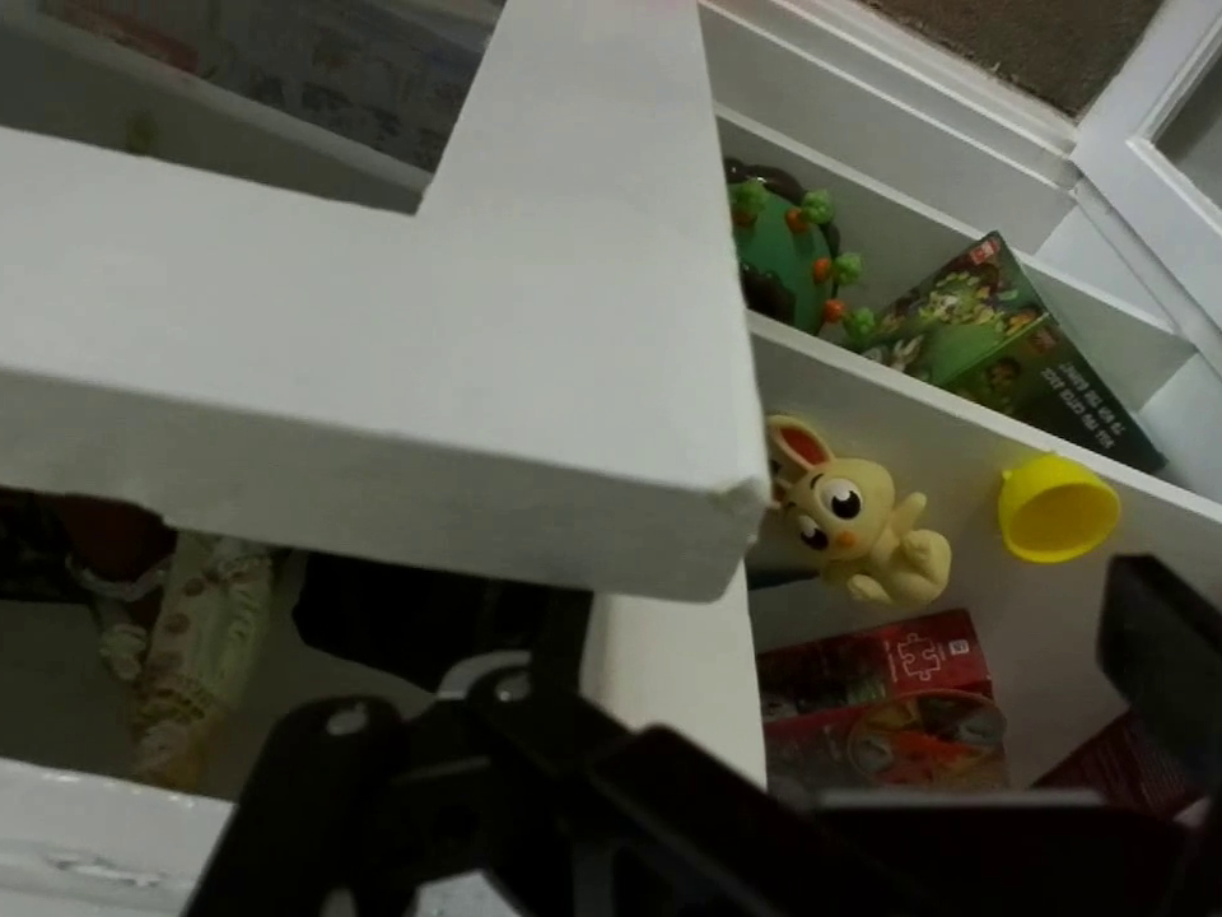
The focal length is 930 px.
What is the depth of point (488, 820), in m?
0.12
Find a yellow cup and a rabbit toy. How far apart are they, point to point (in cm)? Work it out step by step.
Yellow cup: at (1055, 511), depth ~ 49.3 cm
Rabbit toy: at (861, 524), depth ~ 46.6 cm
Gap across the image ~ 10.8 cm
Depth gap = 49.3 - 46.6 = 2.7 cm
Total distance = sqrt(gap across the image**2 + depth gap**2) = sqrt(10.8**2 + 2.7**2) = 11.1 cm
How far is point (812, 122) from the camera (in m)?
0.97
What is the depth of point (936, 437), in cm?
48.2
